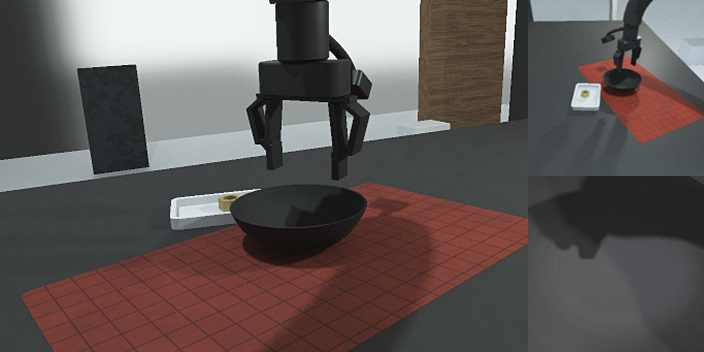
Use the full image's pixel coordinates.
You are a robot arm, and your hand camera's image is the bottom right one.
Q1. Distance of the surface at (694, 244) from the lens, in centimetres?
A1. About 17.4 centimetres

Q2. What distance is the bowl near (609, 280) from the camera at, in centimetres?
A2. About 19.9 centimetres

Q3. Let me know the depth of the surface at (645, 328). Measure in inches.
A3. About 8.4 inches

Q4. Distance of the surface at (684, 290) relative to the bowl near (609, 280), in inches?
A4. About 2.0 inches

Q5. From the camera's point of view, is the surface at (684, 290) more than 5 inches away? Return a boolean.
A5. True

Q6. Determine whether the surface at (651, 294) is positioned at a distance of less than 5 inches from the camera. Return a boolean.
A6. False

